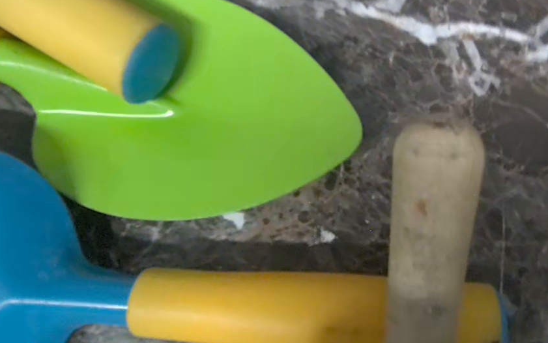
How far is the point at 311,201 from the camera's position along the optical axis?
0.149m

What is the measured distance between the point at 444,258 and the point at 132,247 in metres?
0.102

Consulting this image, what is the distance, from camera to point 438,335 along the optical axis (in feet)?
0.327

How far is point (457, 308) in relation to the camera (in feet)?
0.331

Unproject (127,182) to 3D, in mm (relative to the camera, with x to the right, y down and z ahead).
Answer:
(-42, 3, 152)

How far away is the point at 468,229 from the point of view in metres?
0.099

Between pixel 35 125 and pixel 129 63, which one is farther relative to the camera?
pixel 35 125

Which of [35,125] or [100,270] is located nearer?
[100,270]

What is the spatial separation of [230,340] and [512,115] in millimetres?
114

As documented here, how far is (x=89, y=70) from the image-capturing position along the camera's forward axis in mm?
146

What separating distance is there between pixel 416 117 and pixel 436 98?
0.033ft

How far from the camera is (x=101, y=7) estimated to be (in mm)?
145

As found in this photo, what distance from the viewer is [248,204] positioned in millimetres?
139

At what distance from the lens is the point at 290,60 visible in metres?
0.145

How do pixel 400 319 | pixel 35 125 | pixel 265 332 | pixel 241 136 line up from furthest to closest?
pixel 35 125, pixel 241 136, pixel 265 332, pixel 400 319

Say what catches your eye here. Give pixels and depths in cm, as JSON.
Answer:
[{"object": "blue trowel", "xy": [424, 238], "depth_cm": 9.8}]

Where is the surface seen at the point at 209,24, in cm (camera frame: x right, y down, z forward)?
(-1.9, -4.6, 15.8)

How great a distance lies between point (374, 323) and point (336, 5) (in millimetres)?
104
